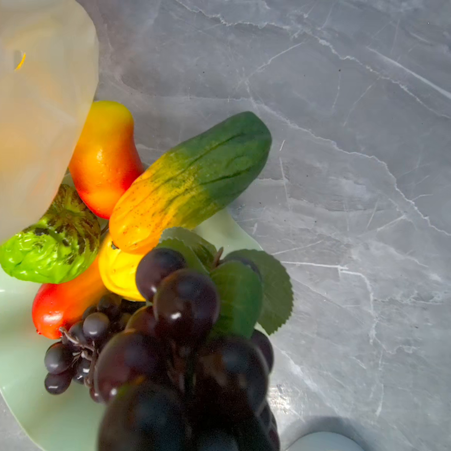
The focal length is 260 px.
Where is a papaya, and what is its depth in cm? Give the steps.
Position in the image: (198, 177)
Edges: (111, 237), (268, 129)
Size in pixels = √((268 - 111)² + (237 - 129)²) = 191 px
Physical size ≈ 12.3 cm
Distance from the camera = focal length · physical size / size in pixels = 260 · 12.3 / 191 = 16.7 cm
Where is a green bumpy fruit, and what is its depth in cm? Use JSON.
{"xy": [50, 252], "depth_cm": 16.4}
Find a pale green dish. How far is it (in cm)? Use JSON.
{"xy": [60, 421], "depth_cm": 20.2}
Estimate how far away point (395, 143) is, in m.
0.25
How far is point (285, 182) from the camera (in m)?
0.26
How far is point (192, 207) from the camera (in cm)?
16.1
